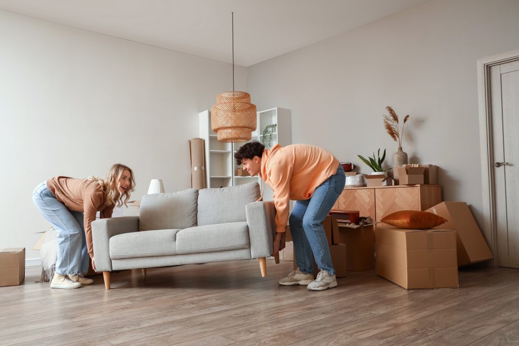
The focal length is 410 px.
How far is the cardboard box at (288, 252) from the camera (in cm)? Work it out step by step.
Edges: (287, 241), (288, 261)
Physical size ≈ 19.2 cm
Size in the image = √((288 - 287)² + (261 - 241)²) = 20 px
Depth = focal length · physical size / size in the image = 410 · 19.2 / 20 = 393.6 cm
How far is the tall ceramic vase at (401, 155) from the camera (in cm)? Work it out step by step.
Edges: (400, 147), (400, 166)
Physical size ≈ 21.2 cm
Size in the image = 166 - 147 = 19 px
Depth = focal length · physical size / size in the image = 410 · 21.2 / 19 = 457.5 cm
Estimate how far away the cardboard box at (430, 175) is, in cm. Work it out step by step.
Edges: (430, 164), (430, 184)
Physical size ≈ 20.6 cm
Size in the image = 184 - 164 = 20 px
Depth = focal length · physical size / size in the image = 410 · 20.6 / 20 = 422.3 cm
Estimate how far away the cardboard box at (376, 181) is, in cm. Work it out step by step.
Edges: (364, 176), (385, 176)
Physical size ≈ 23.3 cm
Size in the image = 385 - 364 = 21 px
Depth = focal length · physical size / size in the image = 410 · 23.3 / 21 = 454.9 cm
